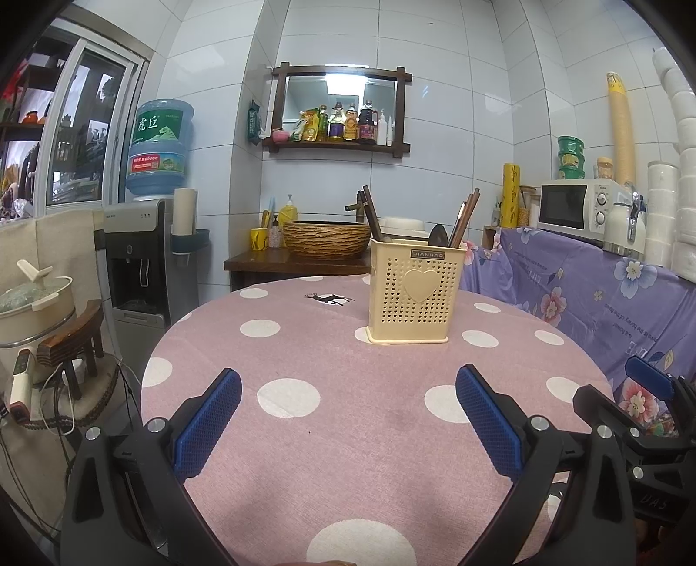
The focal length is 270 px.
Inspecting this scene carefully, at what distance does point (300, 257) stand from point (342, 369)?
0.791 m

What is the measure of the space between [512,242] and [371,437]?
1.223 meters

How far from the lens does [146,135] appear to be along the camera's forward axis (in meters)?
0.627

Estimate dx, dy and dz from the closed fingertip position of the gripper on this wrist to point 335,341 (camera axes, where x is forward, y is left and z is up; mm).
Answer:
(275, 21, -41)

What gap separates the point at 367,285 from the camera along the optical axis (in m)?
0.715

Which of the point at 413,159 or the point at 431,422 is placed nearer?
the point at 431,422

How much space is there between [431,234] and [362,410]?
0.296 meters

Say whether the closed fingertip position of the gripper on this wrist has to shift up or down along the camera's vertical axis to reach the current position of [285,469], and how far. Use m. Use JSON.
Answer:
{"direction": "down", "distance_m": 0.108}

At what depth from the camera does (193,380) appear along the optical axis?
0.888 feet

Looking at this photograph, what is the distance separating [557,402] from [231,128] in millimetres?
1263

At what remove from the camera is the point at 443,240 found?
42.0cm

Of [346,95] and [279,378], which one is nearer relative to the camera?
[279,378]

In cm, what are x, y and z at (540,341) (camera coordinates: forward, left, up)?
(41.0, -37.0, -9.6)

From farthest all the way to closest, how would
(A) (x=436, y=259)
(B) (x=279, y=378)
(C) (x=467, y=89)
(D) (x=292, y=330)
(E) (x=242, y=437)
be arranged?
(C) (x=467, y=89), (D) (x=292, y=330), (A) (x=436, y=259), (B) (x=279, y=378), (E) (x=242, y=437)

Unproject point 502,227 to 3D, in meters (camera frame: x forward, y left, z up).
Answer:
(1.198, -0.803, 0.336)

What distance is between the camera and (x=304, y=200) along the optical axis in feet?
4.407

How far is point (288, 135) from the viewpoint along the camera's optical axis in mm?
1163

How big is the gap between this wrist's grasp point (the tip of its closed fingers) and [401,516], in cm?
13.1

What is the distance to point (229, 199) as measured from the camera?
0.954 m

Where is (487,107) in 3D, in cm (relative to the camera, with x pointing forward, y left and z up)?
(117.4, -84.9, 112.3)

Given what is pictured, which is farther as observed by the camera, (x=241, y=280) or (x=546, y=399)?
(x=241, y=280)

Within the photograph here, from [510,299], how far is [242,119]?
1.407m

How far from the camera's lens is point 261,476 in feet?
0.544

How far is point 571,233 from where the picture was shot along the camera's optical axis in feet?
2.569

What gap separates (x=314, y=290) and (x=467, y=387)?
1.875 feet

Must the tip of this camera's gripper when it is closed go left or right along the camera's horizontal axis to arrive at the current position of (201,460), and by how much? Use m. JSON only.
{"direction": "left", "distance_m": 0.047}

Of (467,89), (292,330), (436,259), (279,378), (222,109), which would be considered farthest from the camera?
(467,89)
